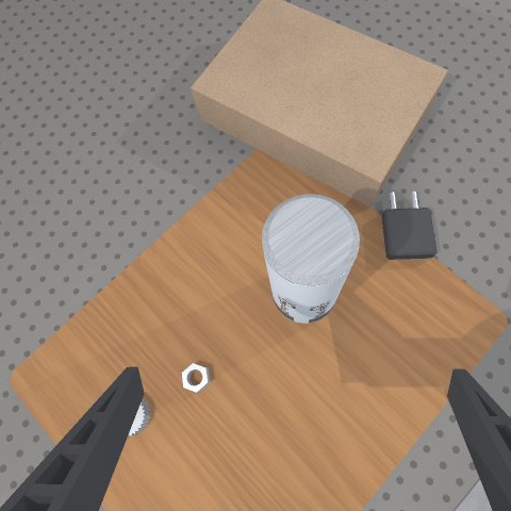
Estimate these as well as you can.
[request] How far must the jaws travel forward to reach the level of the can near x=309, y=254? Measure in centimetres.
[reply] Approximately 8.5 centimeters.
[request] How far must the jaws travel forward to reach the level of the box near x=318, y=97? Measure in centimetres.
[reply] Approximately 26.9 centimeters.
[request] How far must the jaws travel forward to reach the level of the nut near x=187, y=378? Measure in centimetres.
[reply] Approximately 13.0 centimeters.
